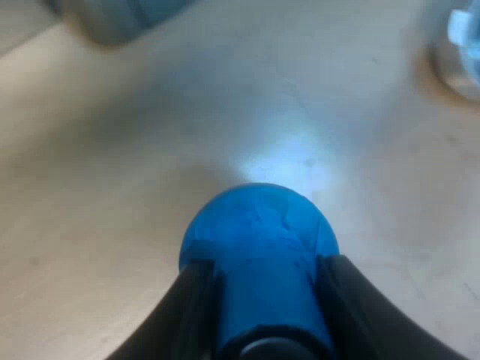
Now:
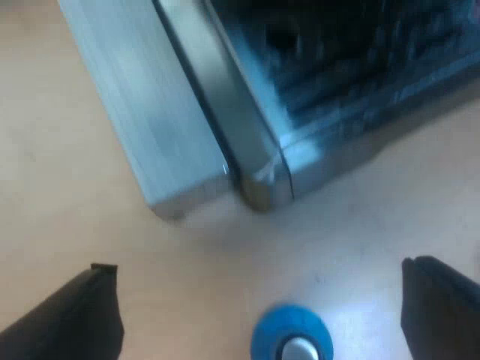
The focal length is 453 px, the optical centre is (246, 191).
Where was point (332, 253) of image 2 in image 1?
[217, 99]
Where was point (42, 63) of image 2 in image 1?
out of view
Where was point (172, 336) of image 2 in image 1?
[11, 235]
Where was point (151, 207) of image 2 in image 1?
out of view
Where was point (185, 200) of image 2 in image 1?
out of view
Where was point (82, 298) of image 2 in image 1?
on the gripper
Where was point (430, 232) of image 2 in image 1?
[343, 57]
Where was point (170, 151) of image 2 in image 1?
out of view
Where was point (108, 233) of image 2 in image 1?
out of view
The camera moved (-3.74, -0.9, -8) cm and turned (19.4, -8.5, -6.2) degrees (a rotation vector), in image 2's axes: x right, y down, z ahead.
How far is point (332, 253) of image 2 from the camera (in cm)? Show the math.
Same point in image 1: (217, 99)
Lens distortion: small
Corrected for the turn = (217, 99) rotated by (-19.4, 8.5, 6.2) degrees = (286, 255)
Disparity in x = 286 - 332 = -46 px
Pixels from centre = 286 - 246 = 40 px
Depth = (focal length * move right - pixels from centre * move ahead) / disparity = (453 * (-3.74) - 40 * (-8)) / (-46) = (-1694.22 - (-320)) / (-46) = -1374.22 / (-46) = 29.9 cm
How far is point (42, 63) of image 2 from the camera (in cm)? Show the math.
Same point in image 1: out of view, so can't triangulate
Estimated depth ≈ 33.0 cm
